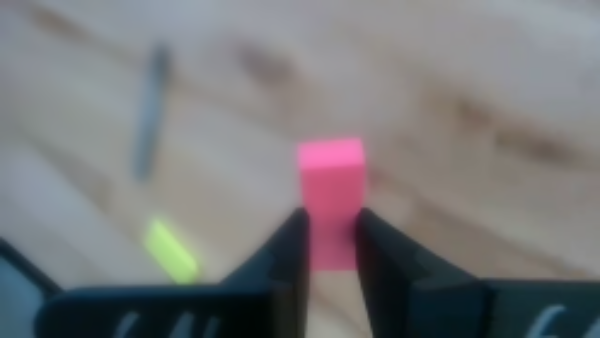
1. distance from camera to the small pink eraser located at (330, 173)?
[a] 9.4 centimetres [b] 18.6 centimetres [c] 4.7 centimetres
[a] 9.4 centimetres
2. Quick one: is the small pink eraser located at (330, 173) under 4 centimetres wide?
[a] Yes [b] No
[a] Yes
